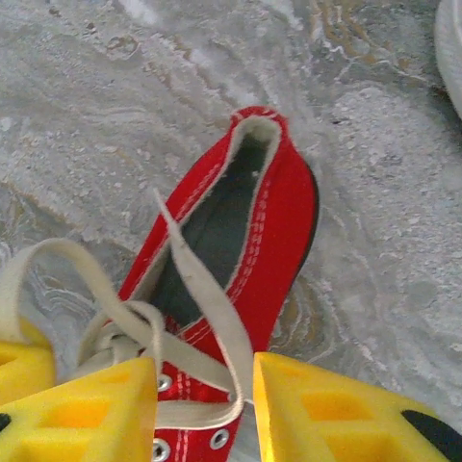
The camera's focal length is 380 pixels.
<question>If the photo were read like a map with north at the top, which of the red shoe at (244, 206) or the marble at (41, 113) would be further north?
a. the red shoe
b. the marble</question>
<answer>b</answer>
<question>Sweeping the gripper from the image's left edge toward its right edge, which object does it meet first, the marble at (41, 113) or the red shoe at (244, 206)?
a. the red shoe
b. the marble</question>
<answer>b</answer>
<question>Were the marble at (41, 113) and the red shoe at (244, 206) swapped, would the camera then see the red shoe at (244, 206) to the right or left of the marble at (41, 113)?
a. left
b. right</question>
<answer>a</answer>
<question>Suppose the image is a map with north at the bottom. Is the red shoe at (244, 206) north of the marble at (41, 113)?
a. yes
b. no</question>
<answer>a</answer>
